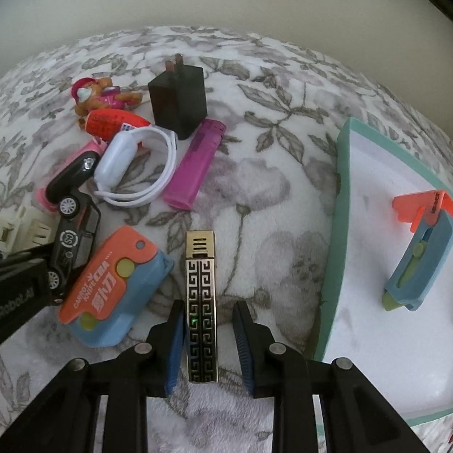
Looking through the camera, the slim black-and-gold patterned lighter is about one hundred sixteen millimetres away.
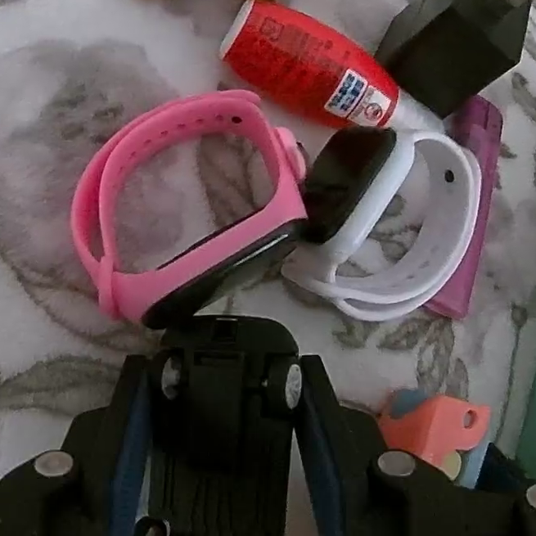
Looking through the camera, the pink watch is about one hundred six millimetres away.
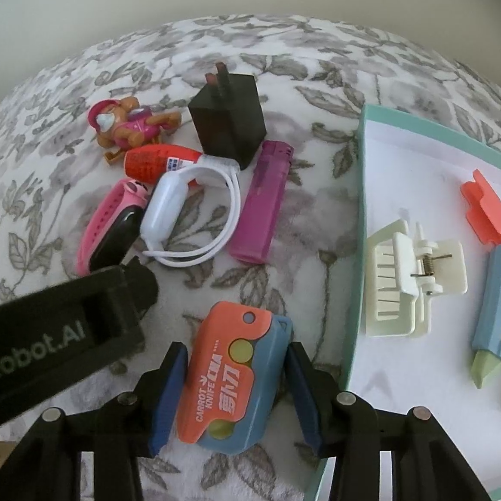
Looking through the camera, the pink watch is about one hundred twenty-four millimetres away.
